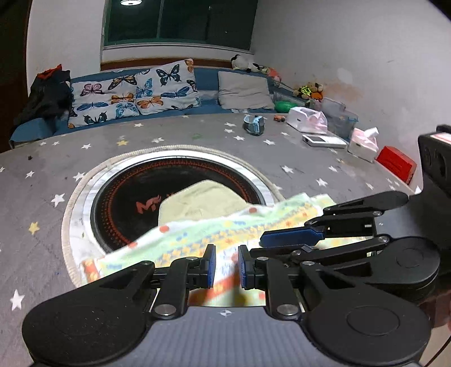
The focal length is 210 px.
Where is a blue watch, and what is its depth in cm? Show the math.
Location: (254, 124)
Edges: (252, 135), (254, 116)
Apparent size = √((254 − 252)² + (135 − 116)²) = 19 px
Physical size ≈ 4.7 cm
Distance from the camera = focal length × physical size ÷ apparent size = 210 × 4.7 ÷ 19 = 51.9 cm
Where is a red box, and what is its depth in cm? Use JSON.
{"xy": [395, 163], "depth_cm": 111.7}
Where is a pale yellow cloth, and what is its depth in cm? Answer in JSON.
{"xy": [203, 200], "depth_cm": 26.2}
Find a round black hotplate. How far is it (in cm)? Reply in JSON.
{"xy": [126, 197], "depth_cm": 26.9}
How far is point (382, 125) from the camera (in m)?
1.404
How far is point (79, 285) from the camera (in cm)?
15.4
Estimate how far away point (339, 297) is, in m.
0.061
